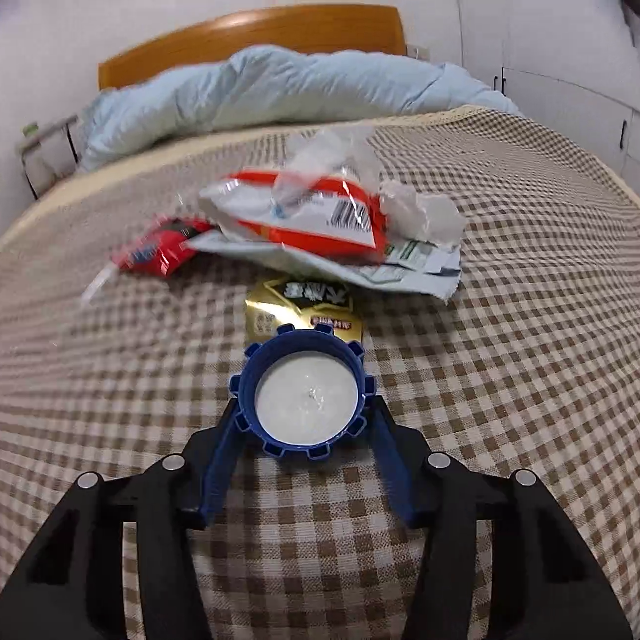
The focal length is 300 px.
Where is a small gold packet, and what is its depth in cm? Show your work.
Position in the image: (285, 301)
Endpoints: (246, 310), (353, 308)
Size in pixels = sqrt((353 - 246)^2 + (310 - 308)^2) = 107 px
Real size ≈ 5.6 cm
Depth = focal length * real size / size in pixels = 300 * 5.6 / 107 = 15.7 cm
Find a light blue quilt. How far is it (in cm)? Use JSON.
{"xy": [264, 85], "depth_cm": 52.8}
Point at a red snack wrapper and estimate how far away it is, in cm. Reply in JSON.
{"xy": [160, 252], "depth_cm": 20.1}
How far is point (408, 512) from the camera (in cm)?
6.1
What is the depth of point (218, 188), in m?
0.201
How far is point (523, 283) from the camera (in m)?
0.170
